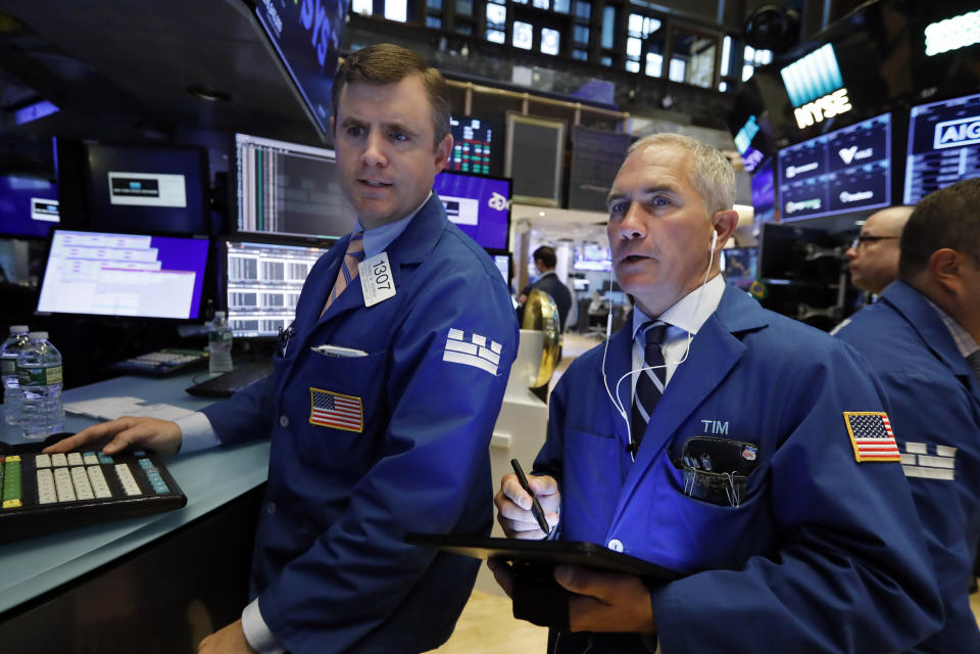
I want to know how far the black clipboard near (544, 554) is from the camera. The estimated depth of the black clipboard near (544, 554) from the camera is 586 millimetres.
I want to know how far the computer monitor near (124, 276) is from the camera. The estimated depth of the computer monitor near (124, 276) from the camera is 1533 millimetres.
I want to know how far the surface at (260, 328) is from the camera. The estimated depth of the surface at (260, 328) from the camera is 1593 millimetres.
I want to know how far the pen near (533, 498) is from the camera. The estimated depth of the pen near (533, 498) from the camera is 796 millimetres.
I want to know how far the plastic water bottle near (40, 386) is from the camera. The estimated depth of the plastic water bottle near (40, 386) from the camera is 1022 millimetres.
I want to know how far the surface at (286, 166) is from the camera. The estimated depth of the surface at (286, 166) from the camera is 1576 millimetres.
